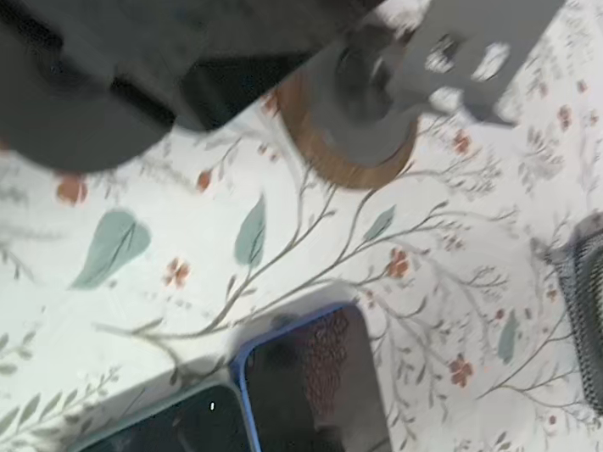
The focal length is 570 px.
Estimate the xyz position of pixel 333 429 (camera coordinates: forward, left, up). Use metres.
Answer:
(0.243, -0.014, -0.082)

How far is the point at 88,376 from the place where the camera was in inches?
7.88

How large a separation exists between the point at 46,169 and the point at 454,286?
0.21m

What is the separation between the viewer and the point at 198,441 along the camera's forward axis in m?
0.21

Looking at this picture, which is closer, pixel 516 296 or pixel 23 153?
pixel 23 153

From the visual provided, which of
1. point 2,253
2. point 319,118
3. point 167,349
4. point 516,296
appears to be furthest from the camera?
point 516,296

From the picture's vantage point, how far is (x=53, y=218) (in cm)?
19.8

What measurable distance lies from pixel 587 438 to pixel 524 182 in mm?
171

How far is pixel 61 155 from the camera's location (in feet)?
0.66

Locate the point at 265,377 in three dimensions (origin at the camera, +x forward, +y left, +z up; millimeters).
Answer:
(229, 14, -57)

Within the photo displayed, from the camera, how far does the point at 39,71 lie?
198 mm

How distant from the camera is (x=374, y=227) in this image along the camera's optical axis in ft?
0.91

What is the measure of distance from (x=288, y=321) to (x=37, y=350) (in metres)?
0.10

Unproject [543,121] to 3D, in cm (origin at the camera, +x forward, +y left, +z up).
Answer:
(37.0, -16.1, 6.5)

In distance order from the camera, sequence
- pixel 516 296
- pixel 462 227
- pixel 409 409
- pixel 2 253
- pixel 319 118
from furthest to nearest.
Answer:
pixel 516 296 > pixel 462 227 > pixel 409 409 > pixel 319 118 > pixel 2 253

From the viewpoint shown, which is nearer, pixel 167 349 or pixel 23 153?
pixel 23 153

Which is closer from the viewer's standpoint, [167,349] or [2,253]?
[2,253]

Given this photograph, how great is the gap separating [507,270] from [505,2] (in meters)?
0.18

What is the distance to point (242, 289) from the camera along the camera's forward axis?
9.25 inches

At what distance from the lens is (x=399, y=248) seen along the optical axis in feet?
0.93

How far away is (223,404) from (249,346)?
0.077 ft

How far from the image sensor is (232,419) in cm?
21.9

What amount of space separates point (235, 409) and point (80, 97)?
12.1cm
